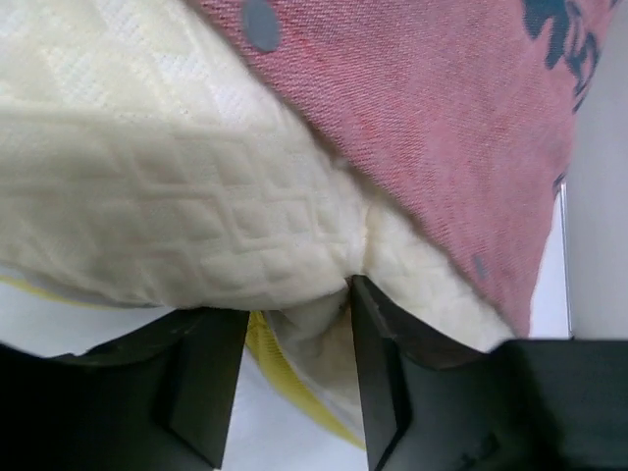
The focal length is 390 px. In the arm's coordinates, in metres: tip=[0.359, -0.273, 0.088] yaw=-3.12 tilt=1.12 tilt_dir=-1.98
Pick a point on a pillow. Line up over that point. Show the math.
Pillow: at (148, 196)
Where the gripper would land: (297, 279)
Error right in the picture: about -0.066 m
Error up in the picture: about 0.020 m
Picture right, in the arm's axes = (cos(yaw), sin(yaw)) = (cos(-3.12), sin(-3.12)) = (-1.000, -0.022)
Picture up, in the arm's axes = (-sin(yaw), cos(yaw)) = (0.022, -1.000)
Move = error right * picture right + error up * picture up = -0.066 * (-1.000, -0.022) + 0.020 * (0.022, -1.000) = (0.066, -0.019) m
Target = tip + move = (0.359, -0.273) + (0.066, -0.019) = (0.425, -0.292) m
Length of the move = sqrt(0.066^2 + (-0.019)^2) = 0.069 m
Lined up before moving (within 0.02 m)? 0.069 >= 0.02, so no
